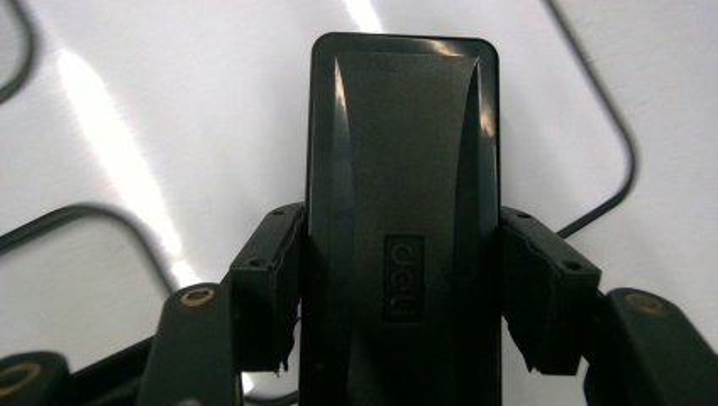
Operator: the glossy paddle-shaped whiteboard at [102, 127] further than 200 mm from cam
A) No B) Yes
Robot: A)
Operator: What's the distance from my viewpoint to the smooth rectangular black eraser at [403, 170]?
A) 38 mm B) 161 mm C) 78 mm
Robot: C)
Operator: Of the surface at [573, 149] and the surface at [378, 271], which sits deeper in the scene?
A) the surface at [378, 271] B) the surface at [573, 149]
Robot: B)
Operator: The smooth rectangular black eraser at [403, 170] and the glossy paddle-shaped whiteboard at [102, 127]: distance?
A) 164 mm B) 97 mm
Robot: B)
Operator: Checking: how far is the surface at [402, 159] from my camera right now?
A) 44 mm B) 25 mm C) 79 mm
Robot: C)
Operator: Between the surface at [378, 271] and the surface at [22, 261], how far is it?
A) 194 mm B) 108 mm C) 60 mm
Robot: B)
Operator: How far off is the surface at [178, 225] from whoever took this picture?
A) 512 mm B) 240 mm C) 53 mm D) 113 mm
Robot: D)
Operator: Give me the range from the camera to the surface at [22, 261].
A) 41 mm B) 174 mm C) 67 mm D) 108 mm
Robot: D)
